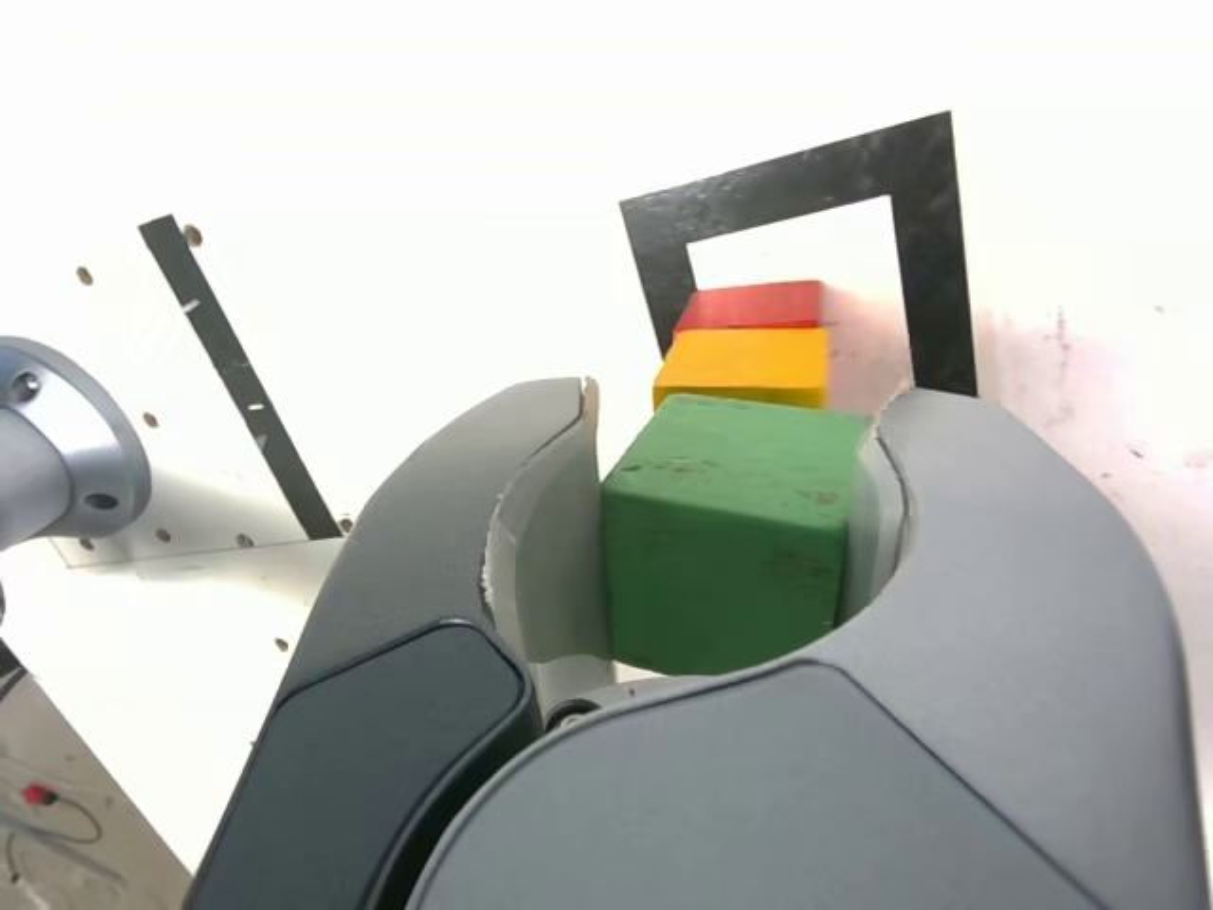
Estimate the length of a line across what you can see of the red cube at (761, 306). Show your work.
True size ≈ 4.0 cm
Opposite edges: (685, 310), (820, 303)
Apparent size = sqrt((820 - 685)^2 + (310 - 303)^2) = 135 px
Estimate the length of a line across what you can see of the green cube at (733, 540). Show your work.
True size ≈ 3.6 cm
Opposite edges: (604, 524), (844, 554)
Apparent size = sqrt((844 - 604)^2 + (554 - 524)^2) = 242 px
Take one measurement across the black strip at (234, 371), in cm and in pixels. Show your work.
True size ≈ 14.8 cm
Opposite edges: (154, 221), (323, 537)
Apparent size = sqrt((323 - 154)^2 + (537 - 221)^2) = 358 px
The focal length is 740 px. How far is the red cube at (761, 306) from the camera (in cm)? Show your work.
Depth = focal length * true size / apparent size = 740 * 4.0 / 135 = 21.9 cm
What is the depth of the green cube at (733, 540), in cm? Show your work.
Depth = focal length * true size / apparent size = 740 * 3.6 / 242 = 11.0 cm
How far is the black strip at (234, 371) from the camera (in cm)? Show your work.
Depth = focal length * true size / apparent size = 740 * 14.8 / 358 = 30.6 cm
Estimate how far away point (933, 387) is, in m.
0.24
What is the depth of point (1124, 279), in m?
0.21
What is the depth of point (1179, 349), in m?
0.21
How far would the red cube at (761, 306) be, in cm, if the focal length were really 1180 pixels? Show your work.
Depth = focal length * true size / apparent size = 1180 * 4.0 / 135 = 35.0 cm
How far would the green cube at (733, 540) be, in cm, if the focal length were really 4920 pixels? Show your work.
Depth = focal length * true size / apparent size = 4920 * 3.6 / 242 = 73.2 cm
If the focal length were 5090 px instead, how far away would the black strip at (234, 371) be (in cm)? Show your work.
Depth = focal length * true size / apparent size = 5090 * 14.8 / 358 = 210.4 cm
